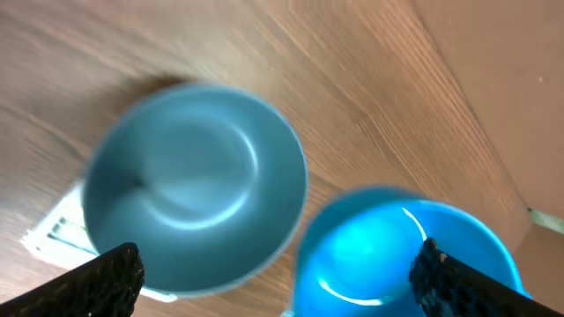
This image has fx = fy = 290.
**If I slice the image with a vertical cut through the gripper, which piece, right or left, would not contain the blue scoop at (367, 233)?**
Left

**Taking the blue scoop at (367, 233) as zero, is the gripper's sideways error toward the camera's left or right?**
Left

